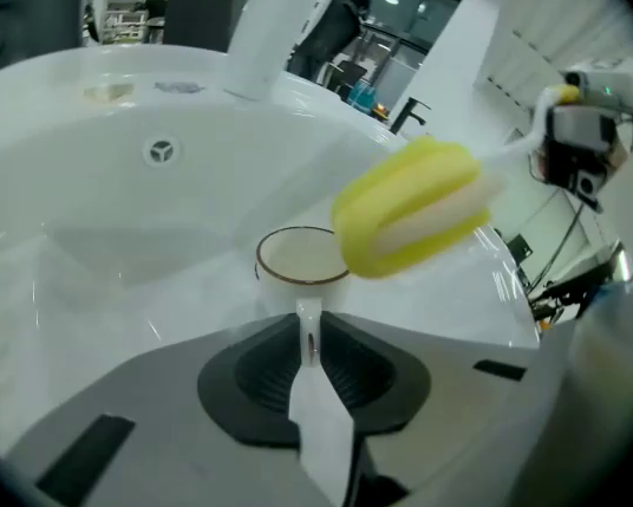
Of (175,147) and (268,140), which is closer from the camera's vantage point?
(175,147)

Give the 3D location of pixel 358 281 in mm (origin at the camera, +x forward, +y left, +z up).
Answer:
(264, -62, -43)

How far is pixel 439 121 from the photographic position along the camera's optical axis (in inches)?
101.55

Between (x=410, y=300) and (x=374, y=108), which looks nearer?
(x=410, y=300)

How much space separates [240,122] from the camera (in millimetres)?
119

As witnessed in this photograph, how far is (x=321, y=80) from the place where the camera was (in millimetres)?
860

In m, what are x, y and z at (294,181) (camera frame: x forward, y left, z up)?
(0.236, 0.031, 0.102)

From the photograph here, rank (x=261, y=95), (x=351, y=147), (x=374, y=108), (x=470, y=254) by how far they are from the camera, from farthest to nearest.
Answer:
1. (x=374, y=108)
2. (x=351, y=147)
3. (x=470, y=254)
4. (x=261, y=95)

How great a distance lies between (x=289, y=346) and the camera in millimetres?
99

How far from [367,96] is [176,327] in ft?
13.156

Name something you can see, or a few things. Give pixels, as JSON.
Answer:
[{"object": "yellow sponge-headed brush", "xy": [411, 207]}, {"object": "white brown-rimmed cup", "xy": [300, 258]}]

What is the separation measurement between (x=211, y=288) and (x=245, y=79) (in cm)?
20.6

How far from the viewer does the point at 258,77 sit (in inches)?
4.09

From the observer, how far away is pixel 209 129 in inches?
4.08

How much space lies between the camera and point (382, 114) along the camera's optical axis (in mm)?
2960

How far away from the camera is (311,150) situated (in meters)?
0.219

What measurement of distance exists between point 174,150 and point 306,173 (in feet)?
0.597

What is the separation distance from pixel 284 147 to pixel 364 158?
0.155 meters
